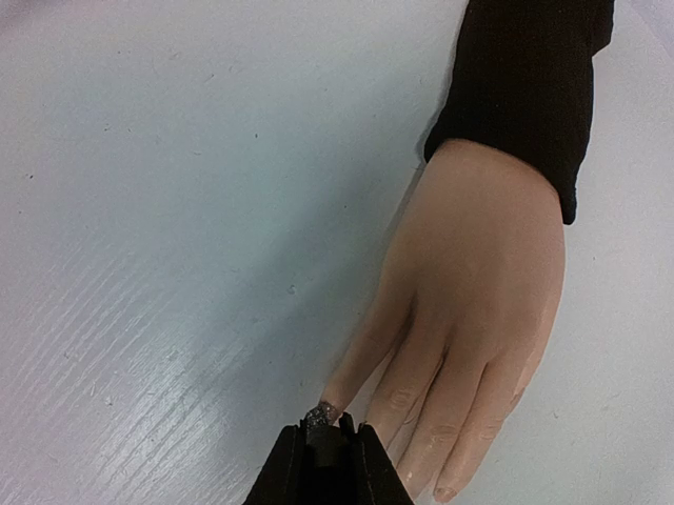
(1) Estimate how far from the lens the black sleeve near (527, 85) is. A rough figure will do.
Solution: The black sleeve near (527, 85) sits about 13 cm away.
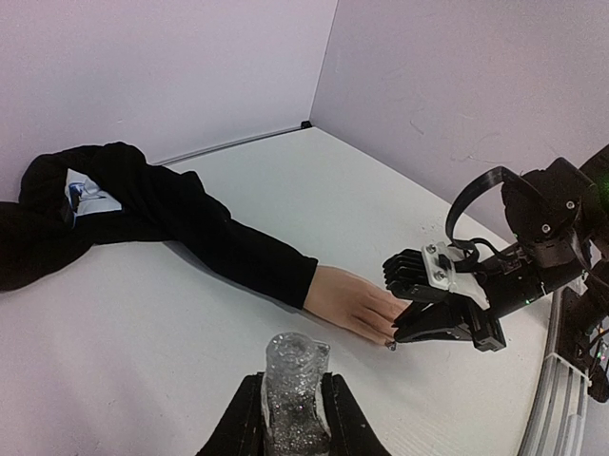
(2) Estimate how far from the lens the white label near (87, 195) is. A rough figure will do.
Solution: The white label near (87, 195) sits about 39 cm away.
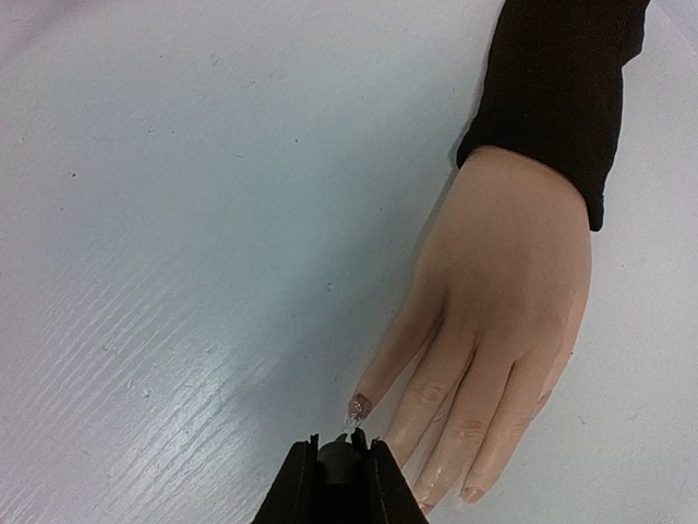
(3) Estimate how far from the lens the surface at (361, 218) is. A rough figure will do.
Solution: The surface at (361, 218) sits about 16 cm away.
